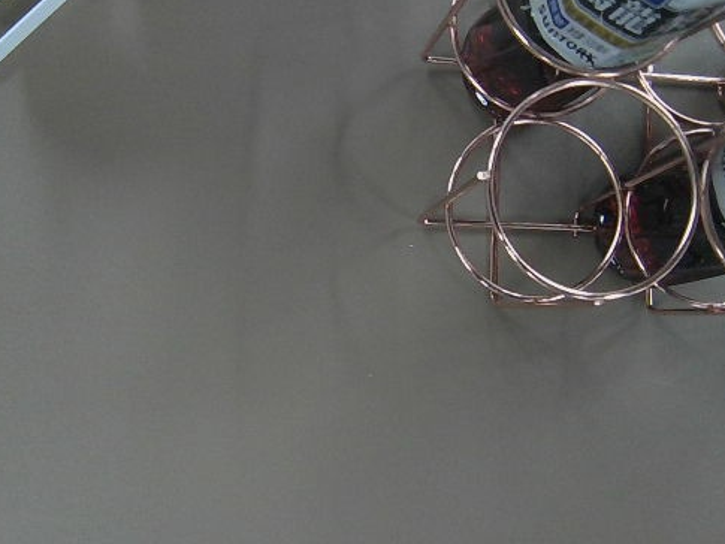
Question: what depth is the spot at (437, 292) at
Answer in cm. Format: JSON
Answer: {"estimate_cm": 38.4}

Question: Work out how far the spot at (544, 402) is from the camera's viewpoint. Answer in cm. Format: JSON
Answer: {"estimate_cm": 38.9}

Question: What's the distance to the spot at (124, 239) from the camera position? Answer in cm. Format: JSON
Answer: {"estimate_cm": 36.1}

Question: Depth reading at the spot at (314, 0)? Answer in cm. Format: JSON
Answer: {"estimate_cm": 38.6}

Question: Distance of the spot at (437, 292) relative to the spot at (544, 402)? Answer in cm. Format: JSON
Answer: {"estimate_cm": 8.5}

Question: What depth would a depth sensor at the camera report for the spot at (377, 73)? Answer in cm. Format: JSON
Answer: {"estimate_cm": 38.8}

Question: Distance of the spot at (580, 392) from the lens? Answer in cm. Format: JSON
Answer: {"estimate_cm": 39.2}

